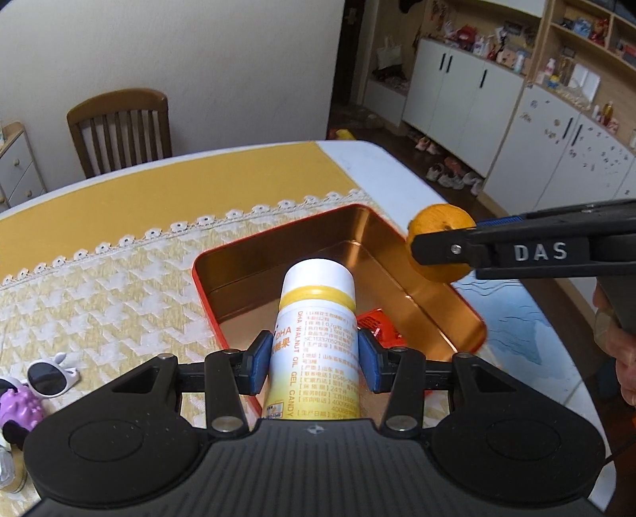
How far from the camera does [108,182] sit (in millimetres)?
393

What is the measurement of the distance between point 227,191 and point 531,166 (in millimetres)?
1866

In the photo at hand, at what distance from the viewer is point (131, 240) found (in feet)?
1.03

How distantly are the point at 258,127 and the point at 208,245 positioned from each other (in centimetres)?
99.6

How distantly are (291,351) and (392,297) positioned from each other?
0.20 m

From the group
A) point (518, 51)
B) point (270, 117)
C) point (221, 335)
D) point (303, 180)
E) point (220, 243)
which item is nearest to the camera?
point (221, 335)

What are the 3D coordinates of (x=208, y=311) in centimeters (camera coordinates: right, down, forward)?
(-7.5, 3.3, 19.9)

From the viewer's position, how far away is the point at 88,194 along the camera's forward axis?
14.52 inches

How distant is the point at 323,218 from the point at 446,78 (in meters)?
2.22

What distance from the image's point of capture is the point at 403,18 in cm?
204.6

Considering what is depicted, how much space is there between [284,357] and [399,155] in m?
2.38

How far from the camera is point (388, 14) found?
2.06m

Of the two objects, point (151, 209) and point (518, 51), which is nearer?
point (151, 209)

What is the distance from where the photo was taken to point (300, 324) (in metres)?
0.13

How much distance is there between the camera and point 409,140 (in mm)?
2436

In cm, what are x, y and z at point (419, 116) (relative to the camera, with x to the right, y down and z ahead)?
(87.8, -124.3, 216.1)

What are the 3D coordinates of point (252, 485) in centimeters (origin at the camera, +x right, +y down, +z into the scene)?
(-1.1, 4.0, 4.2)

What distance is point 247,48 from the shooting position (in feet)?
2.85

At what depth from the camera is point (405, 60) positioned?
7.610ft

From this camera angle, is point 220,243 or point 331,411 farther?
point 220,243

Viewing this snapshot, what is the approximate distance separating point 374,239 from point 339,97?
300.7cm

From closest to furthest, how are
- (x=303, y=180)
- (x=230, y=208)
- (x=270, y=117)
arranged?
(x=230, y=208) < (x=303, y=180) < (x=270, y=117)

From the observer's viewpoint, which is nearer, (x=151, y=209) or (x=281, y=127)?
(x=151, y=209)
